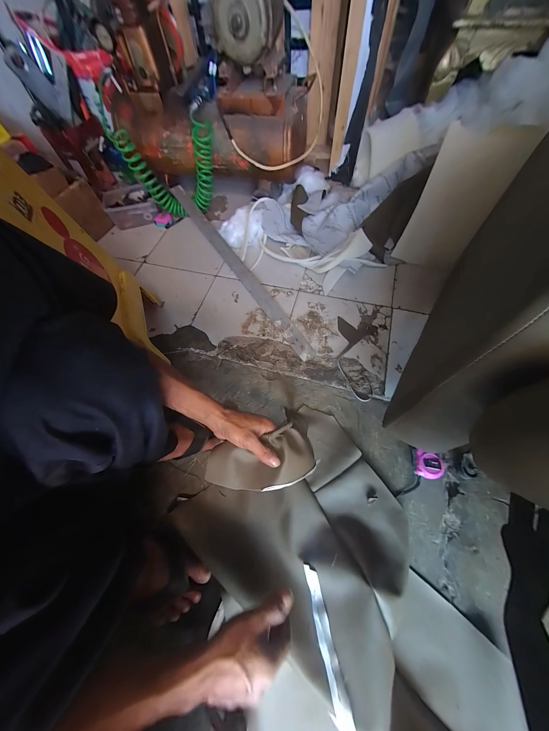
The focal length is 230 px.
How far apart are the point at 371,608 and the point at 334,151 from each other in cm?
139.7

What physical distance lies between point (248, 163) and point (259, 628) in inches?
44.80

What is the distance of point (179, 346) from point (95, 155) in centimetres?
93.3

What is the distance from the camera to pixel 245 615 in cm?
31.0

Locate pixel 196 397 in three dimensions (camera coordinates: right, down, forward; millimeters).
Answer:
(-132, 55, 392)

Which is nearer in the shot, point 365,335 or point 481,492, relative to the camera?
point 481,492

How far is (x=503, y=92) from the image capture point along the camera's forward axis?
0.784 m

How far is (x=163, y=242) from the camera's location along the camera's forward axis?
0.929 metres

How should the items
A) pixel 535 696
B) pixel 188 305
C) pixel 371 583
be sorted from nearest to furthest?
pixel 535 696
pixel 371 583
pixel 188 305

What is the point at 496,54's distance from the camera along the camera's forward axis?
78.2 cm

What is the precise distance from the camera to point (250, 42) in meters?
0.582

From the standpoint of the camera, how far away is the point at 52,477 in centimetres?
20.6

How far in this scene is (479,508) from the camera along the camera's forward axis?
1.607ft

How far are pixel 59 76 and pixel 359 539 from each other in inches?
66.05

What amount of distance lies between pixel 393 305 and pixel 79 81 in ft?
4.467

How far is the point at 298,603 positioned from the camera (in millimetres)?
419

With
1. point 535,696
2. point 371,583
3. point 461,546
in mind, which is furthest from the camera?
point 461,546

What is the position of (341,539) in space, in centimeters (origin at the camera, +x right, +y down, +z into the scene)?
(13.3, 34.5, 45.9)

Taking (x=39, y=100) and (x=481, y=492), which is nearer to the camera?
(x=481, y=492)

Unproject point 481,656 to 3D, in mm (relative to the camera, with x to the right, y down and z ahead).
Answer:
(346, 488, 387)

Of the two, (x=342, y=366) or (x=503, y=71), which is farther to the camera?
(x=503, y=71)

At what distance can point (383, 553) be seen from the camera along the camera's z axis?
0.438 m

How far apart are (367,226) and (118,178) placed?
104.9cm
